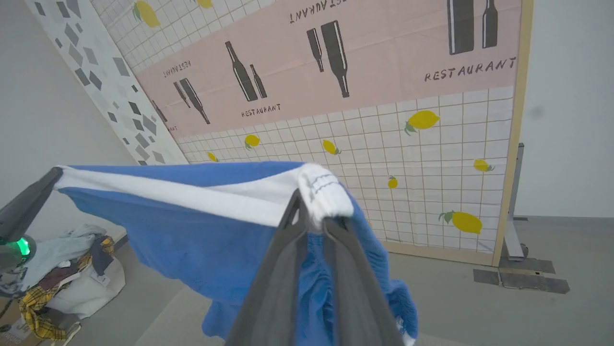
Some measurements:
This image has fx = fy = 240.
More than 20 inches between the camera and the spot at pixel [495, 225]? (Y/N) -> Y
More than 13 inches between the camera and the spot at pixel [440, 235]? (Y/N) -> Y
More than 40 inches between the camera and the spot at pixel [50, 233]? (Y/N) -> Y
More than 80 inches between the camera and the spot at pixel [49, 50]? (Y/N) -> N
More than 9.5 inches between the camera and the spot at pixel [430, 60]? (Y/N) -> Y
